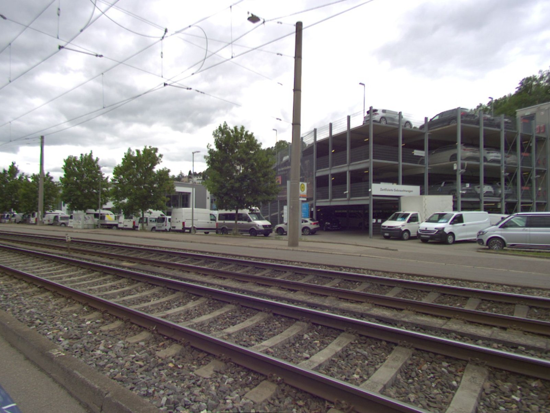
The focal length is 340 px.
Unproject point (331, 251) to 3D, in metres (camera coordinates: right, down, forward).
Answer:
(2.49, 1.94, 15.34)

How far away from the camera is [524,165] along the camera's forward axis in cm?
2965

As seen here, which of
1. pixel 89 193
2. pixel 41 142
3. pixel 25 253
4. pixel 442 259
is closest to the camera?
pixel 25 253

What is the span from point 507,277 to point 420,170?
2132 centimetres

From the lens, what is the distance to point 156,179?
3080 cm

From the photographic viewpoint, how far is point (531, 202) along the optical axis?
98.1 feet

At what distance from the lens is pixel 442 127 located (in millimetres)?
27591

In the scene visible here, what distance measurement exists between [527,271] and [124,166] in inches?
1132

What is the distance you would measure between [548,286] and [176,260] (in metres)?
9.47

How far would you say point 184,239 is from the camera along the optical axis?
2131cm

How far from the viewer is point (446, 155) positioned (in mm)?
28750

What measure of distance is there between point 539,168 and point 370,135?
1463 cm

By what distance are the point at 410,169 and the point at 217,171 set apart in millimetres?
16619

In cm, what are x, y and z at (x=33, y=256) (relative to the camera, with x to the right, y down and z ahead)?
(-785, 159, 1065)

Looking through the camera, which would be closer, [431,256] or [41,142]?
[431,256]

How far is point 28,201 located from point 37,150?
24.5 ft

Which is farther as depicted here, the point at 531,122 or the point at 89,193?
the point at 89,193

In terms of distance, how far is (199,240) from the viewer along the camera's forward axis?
20.9 m

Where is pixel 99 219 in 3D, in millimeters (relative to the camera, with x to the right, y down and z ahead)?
(-20028, 1398, 37816)

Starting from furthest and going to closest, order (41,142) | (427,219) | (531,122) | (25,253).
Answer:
(41,142), (531,122), (427,219), (25,253)

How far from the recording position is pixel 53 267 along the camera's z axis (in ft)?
28.9

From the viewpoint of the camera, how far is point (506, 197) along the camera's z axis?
2863cm
